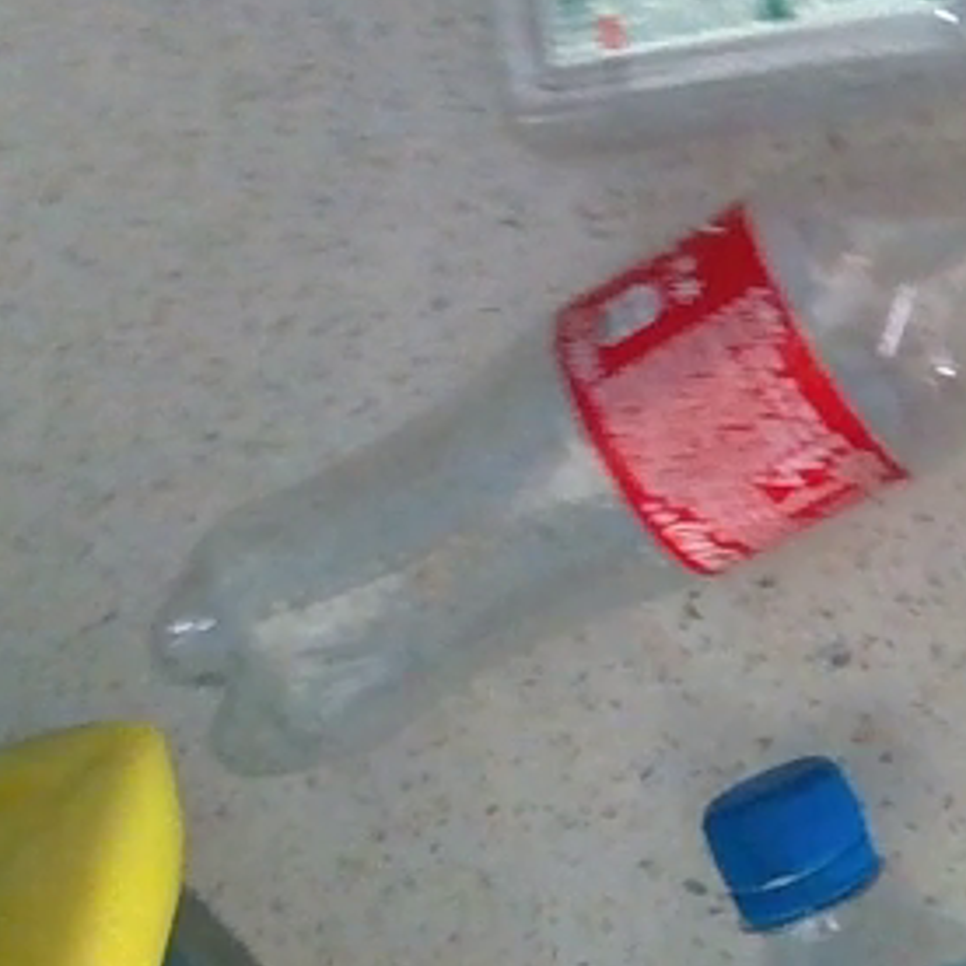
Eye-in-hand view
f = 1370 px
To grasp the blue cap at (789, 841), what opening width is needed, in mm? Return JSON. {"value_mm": 29}
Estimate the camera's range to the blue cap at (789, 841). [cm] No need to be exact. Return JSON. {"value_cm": 25}
